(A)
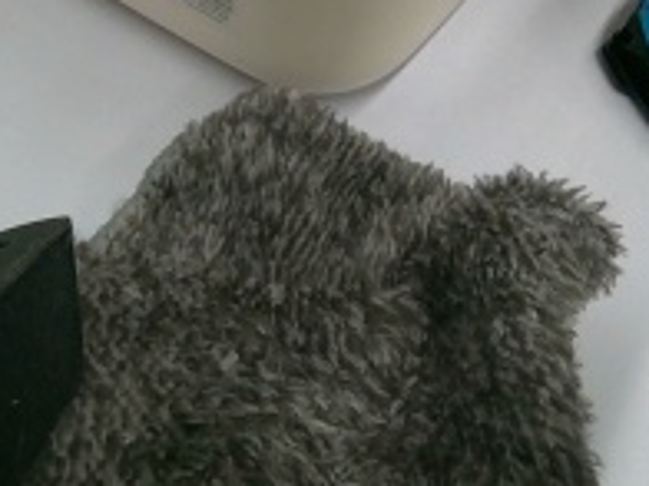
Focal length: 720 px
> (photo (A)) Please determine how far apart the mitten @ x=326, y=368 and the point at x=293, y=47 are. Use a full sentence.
A string stretched from the mitten @ x=326, y=368 to the point at x=293, y=47 would measure 82 mm.
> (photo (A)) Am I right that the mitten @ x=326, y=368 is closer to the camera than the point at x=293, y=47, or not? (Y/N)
Y
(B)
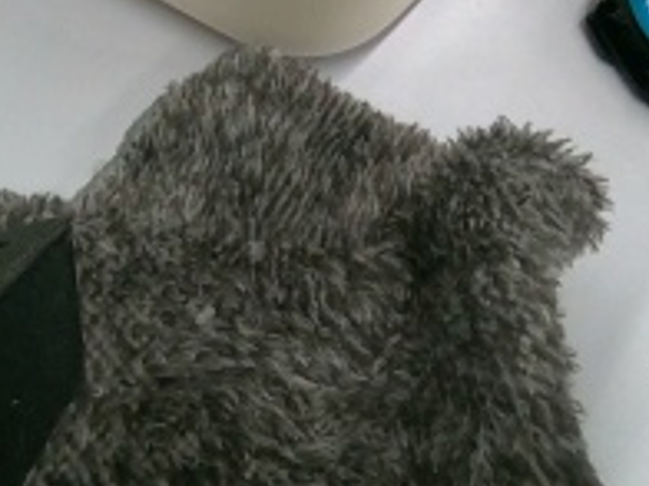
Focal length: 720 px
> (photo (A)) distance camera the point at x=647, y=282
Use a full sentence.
The point at x=647, y=282 lies at roughly 185 mm from the camera.
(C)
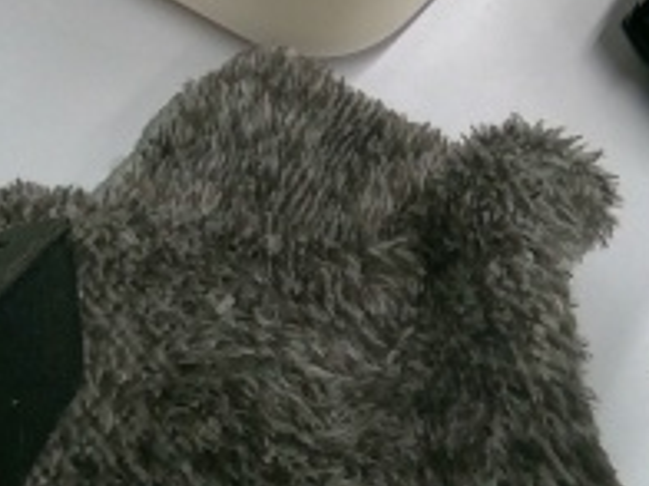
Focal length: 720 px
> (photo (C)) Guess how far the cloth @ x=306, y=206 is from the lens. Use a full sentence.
The cloth @ x=306, y=206 sits 161 mm from the camera.
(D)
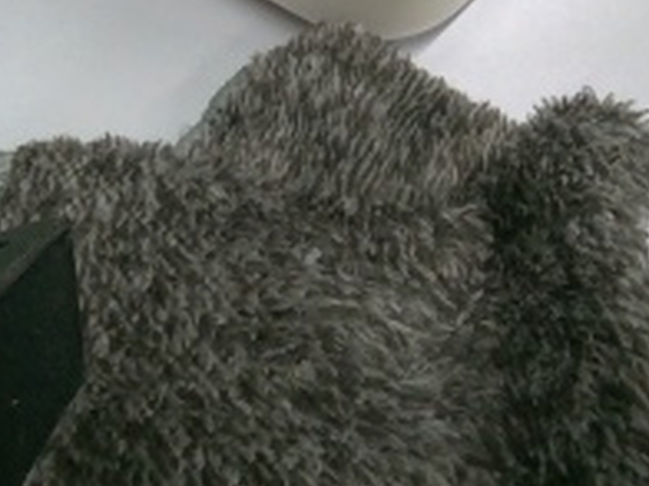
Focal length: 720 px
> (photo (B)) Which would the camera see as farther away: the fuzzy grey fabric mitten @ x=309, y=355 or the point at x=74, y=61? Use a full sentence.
For the fuzzy grey fabric mitten @ x=309, y=355 versus the point at x=74, y=61, the deeper object is the point at x=74, y=61.
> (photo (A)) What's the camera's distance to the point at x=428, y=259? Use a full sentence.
The z-distance from the camera to the point at x=428, y=259 is 147 mm.
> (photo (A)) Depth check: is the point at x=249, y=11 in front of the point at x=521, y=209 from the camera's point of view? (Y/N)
N
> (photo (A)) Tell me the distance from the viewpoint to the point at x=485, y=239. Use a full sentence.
Relative to the camera, the point at x=485, y=239 sits at a depth of 133 mm.
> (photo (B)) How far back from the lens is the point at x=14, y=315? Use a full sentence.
Seen from the camera, the point at x=14, y=315 lies at a depth of 78 mm.
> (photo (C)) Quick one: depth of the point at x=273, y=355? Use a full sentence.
The camera sees the point at x=273, y=355 at a depth of 127 mm.
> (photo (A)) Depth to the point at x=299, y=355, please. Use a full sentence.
As far as I can tell, the point at x=299, y=355 is 141 mm from the camera.
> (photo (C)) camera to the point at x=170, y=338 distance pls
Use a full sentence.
Measured from the camera, the point at x=170, y=338 is 123 mm away.
